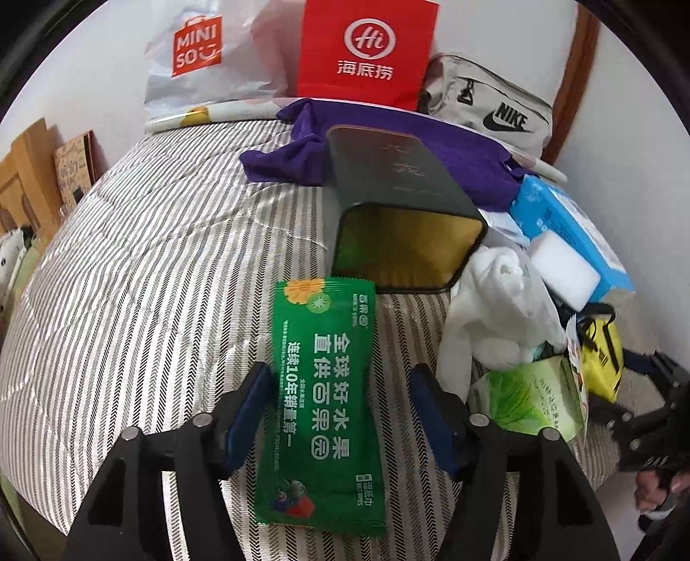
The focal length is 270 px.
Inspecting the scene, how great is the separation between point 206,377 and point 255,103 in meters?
0.390

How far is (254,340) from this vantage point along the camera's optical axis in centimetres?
13.2

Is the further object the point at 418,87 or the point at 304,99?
the point at 418,87

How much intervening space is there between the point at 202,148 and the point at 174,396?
0.302 m

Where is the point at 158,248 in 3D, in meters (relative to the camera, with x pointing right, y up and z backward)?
(-0.135, 0.038, -0.160)

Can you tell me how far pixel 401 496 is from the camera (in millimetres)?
95

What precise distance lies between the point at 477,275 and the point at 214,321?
144mm

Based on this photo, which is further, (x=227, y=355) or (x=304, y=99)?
(x=304, y=99)

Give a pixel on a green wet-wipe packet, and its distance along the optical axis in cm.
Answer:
(323, 410), 10.3 cm

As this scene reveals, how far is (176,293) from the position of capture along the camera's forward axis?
0.141 m

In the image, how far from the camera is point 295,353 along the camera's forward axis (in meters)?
0.112

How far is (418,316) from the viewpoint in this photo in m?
0.154

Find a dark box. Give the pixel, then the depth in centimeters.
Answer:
[405, 246], 13.0 centimeters

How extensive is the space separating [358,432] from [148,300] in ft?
0.469

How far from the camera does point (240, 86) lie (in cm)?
29.0

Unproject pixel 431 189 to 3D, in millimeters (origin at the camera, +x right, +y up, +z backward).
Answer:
(47, 57, -123)

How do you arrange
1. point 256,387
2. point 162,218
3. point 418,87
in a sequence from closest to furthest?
1. point 256,387
2. point 162,218
3. point 418,87

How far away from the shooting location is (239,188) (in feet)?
0.699

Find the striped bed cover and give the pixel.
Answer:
(151, 260)

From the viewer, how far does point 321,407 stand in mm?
103
